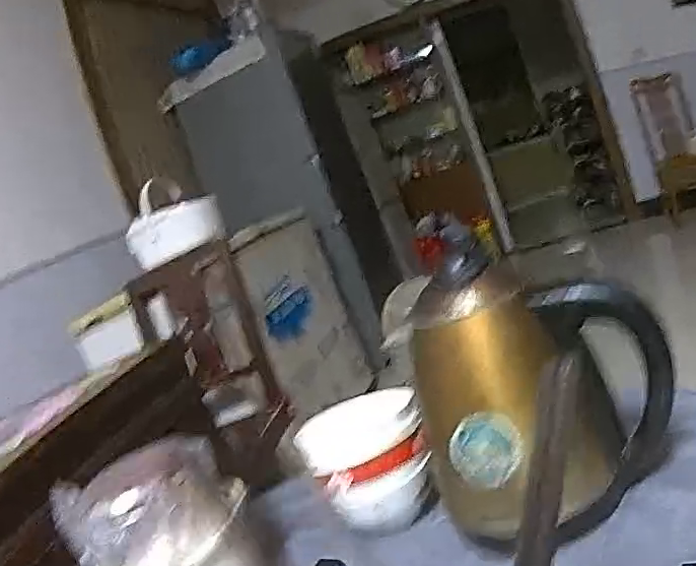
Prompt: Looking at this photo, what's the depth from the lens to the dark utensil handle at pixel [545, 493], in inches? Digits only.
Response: 9.4

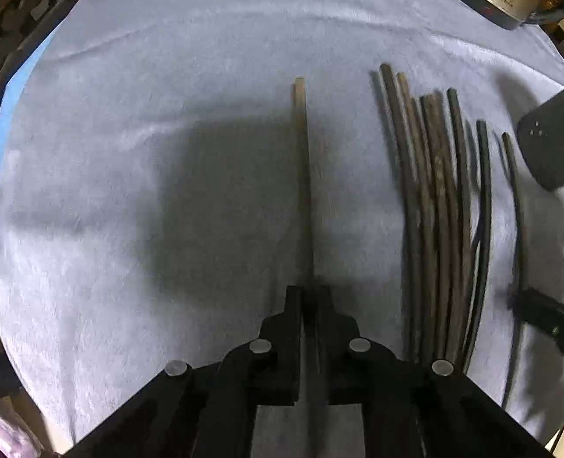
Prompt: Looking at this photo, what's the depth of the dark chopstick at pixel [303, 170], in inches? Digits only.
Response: 5.4

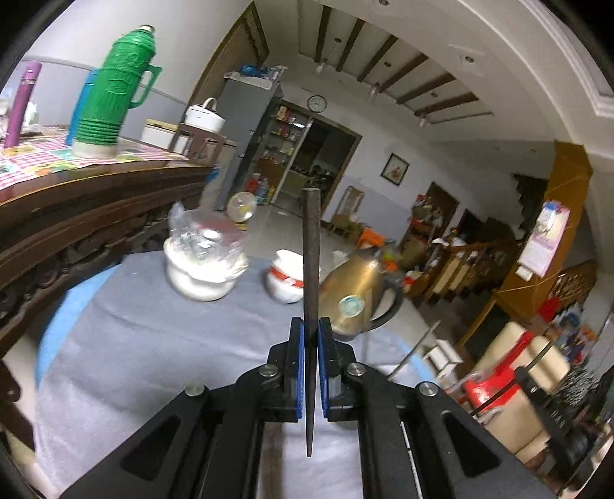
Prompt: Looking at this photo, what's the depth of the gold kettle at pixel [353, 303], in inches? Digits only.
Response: 20.5

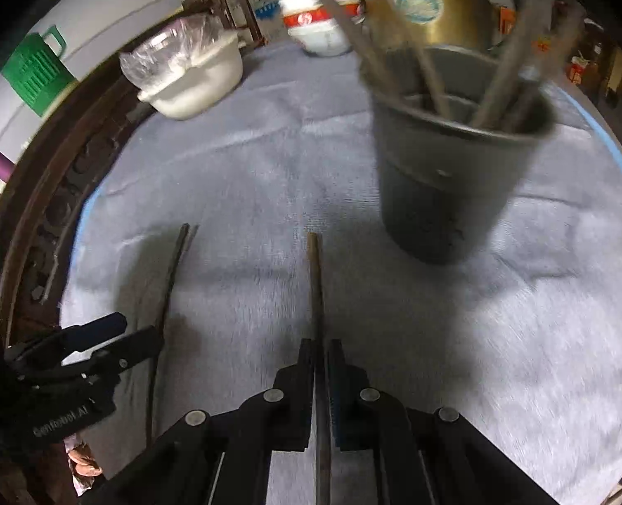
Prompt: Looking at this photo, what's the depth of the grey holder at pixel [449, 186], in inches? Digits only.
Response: 3.1

